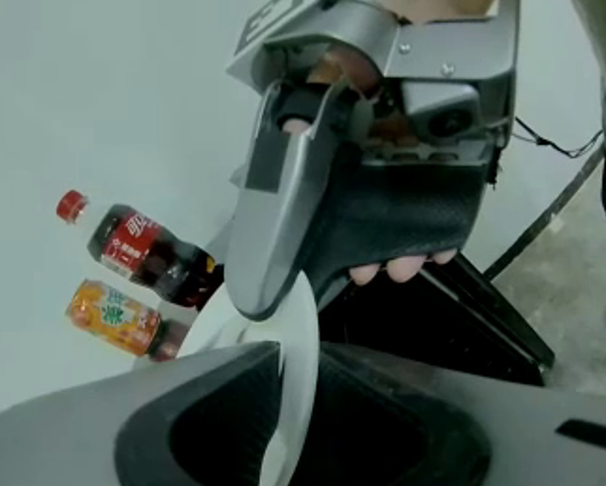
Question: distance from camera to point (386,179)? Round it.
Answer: 14 centimetres

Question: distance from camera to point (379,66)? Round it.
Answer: 10 centimetres

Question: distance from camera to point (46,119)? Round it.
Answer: 47 centimetres

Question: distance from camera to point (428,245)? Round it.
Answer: 13 centimetres

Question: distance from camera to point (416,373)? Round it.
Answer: 8 centimetres

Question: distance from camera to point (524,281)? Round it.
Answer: 95 centimetres

